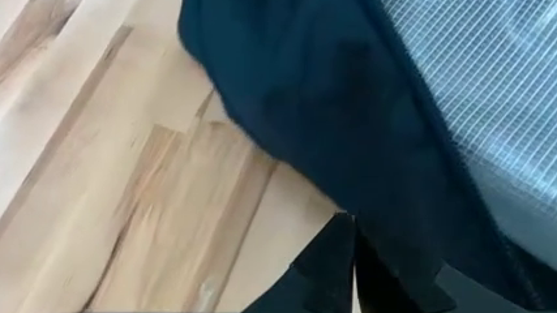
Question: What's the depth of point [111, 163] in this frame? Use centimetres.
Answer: It's roughly 26.8 cm from the lens.

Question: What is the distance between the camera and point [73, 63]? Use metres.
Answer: 0.308 m.

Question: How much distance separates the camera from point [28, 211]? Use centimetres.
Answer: 26.7 cm or so.

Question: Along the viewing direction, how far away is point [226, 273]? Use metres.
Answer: About 0.226 m from the camera.

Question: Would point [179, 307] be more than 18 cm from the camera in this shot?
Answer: yes

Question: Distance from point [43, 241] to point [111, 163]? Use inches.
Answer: That's roughly 2.3 in.

